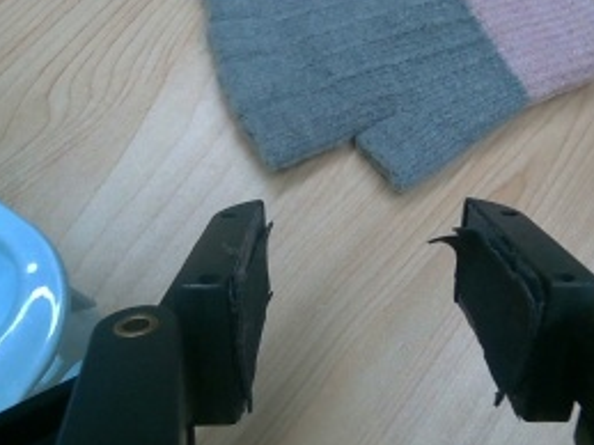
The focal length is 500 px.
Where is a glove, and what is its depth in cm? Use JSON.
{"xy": [395, 60], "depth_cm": 19.8}
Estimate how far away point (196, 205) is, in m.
0.18
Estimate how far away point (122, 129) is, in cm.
18.7
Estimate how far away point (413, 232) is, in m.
0.18
